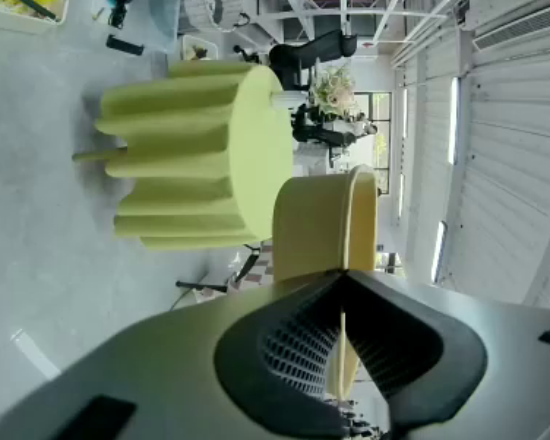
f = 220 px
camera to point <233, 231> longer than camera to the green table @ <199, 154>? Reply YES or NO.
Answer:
YES
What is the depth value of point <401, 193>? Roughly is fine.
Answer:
5072 mm
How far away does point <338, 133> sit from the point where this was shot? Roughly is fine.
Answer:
2732 mm
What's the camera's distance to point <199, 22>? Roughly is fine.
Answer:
862 mm
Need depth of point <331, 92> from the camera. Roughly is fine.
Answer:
606 mm
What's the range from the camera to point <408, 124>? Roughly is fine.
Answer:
4349 mm
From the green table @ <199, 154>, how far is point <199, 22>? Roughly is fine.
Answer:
878 mm
